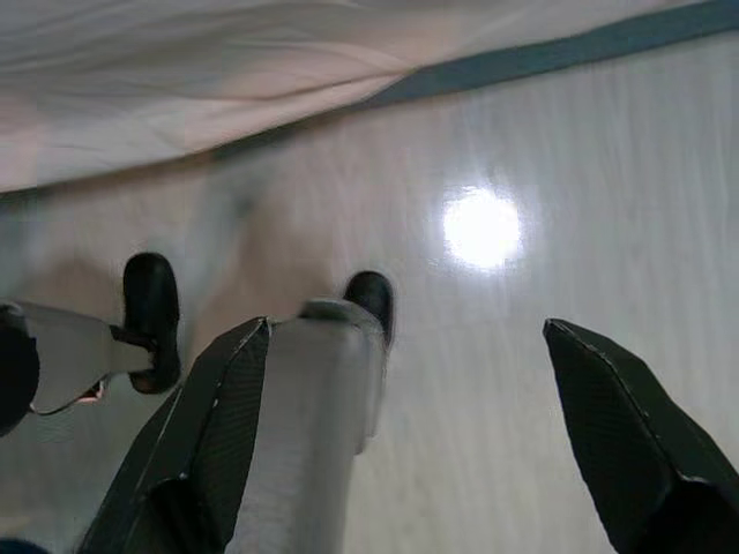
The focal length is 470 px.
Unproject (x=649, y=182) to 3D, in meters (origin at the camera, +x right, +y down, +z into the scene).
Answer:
(0.358, -0.114, 0.597)

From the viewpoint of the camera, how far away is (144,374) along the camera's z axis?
0.60 meters

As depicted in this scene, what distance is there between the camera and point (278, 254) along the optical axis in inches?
24.93

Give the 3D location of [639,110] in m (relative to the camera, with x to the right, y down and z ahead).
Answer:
(0.338, -0.203, 0.585)

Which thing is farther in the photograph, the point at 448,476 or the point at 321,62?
the point at 448,476

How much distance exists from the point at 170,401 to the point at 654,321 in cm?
67.5

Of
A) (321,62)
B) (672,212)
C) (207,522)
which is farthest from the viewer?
(672,212)

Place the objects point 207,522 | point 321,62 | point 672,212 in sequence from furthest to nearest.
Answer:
point 672,212
point 321,62
point 207,522

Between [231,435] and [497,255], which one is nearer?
[231,435]

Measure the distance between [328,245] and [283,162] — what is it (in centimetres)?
12.3

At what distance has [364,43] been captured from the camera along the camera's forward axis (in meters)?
0.35

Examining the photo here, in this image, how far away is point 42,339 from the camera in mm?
368

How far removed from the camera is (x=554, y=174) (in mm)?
600

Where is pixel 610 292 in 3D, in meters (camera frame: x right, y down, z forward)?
(0.315, 0.028, 0.613)

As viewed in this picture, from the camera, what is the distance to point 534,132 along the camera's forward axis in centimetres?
59.6

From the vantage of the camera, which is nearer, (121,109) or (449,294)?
(121,109)

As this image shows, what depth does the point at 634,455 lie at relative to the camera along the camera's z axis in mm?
74

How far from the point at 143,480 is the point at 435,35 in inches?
14.55

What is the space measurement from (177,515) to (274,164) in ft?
1.90

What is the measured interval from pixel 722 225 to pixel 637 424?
67.5 centimetres

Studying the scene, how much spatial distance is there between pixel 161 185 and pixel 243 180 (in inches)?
4.37

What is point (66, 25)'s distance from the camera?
0.899 ft

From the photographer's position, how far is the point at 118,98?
0.35 meters
